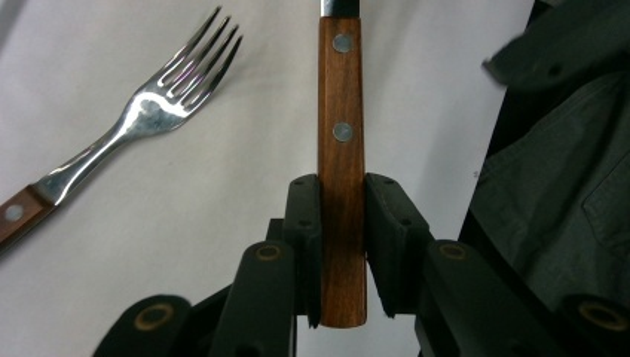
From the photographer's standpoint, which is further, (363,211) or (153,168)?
(153,168)

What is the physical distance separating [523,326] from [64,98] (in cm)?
17.4

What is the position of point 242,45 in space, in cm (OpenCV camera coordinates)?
(-3.3, -6.2, 15.0)

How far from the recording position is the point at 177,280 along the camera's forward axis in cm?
14.1

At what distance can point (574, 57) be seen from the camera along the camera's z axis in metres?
0.080

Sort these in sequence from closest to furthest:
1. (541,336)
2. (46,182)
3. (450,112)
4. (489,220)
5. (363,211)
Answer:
(541,336)
(363,211)
(46,182)
(450,112)
(489,220)

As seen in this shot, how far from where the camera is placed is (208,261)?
144 millimetres

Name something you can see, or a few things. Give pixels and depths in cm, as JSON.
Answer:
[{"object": "wooden handle", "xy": [342, 149], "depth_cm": 9.0}, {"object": "wooden-handled fork", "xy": [149, 112], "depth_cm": 14.1}]

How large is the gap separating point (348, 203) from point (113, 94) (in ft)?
0.390

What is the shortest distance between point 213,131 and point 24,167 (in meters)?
0.078

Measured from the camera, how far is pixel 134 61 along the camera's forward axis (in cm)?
14.3

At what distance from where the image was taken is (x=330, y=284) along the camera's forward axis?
85mm

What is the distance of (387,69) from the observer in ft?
0.529

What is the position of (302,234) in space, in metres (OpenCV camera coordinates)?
(-0.002, 0.012, 0.067)

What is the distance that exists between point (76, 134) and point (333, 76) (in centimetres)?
11.9

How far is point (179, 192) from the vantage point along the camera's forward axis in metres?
0.143

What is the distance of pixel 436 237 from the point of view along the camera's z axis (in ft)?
0.530

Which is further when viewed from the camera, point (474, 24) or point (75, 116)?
point (474, 24)
